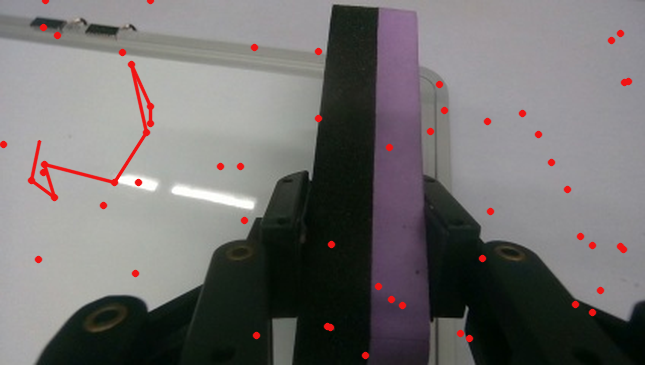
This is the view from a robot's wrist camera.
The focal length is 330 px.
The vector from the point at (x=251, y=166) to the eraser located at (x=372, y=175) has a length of 0.090 metres.
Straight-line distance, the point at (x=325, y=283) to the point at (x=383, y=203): 0.023 metres.
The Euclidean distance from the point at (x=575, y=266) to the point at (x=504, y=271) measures 0.122 metres.
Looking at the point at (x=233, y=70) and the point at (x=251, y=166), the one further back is the point at (x=233, y=70).
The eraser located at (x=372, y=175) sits 0.081 metres from the camera.
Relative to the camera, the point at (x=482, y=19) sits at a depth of 0.226 metres.
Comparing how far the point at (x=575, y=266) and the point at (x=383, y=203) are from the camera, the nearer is the point at (x=383, y=203).
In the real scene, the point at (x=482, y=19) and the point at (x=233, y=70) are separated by 0.173 metres, point to point.
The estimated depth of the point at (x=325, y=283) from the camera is 0.071 metres.
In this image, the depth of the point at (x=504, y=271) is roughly 0.061 metres.
